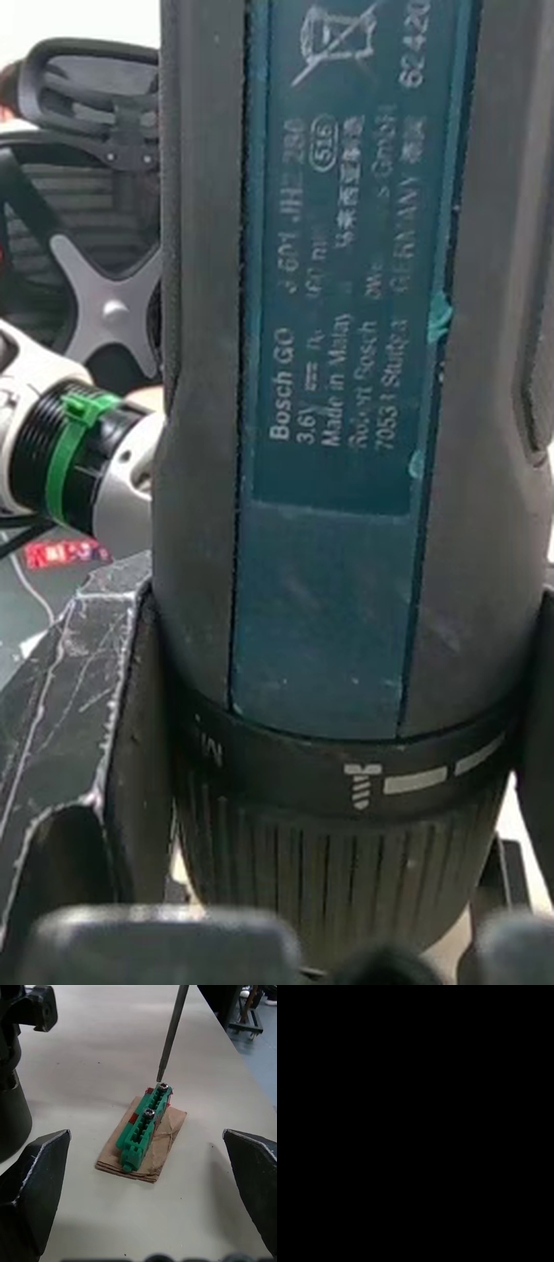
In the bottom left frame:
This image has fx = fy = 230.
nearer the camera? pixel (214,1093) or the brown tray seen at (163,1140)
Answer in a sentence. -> Weighing pixel (214,1093) against the brown tray seen at (163,1140) for camera distance, the nearer is the brown tray seen at (163,1140).
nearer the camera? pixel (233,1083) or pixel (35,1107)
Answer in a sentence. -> Weighing pixel (233,1083) against pixel (35,1107) for camera distance, the nearer is pixel (35,1107).
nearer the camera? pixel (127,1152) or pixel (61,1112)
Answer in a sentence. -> Weighing pixel (127,1152) against pixel (61,1112) for camera distance, the nearer is pixel (127,1152).
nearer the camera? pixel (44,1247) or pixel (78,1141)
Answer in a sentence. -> Weighing pixel (44,1247) against pixel (78,1141) for camera distance, the nearer is pixel (44,1247).
